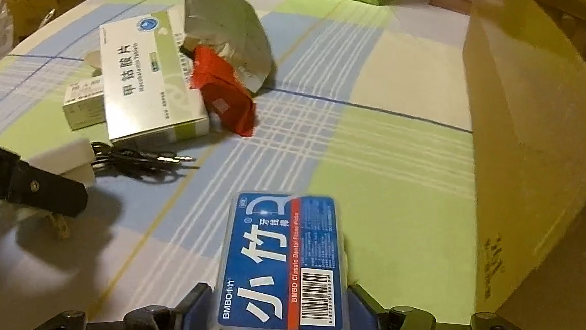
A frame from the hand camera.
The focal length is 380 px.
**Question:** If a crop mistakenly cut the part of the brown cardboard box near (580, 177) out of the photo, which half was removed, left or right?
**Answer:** Right.

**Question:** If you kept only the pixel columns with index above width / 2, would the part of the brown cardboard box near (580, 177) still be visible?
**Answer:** Yes.

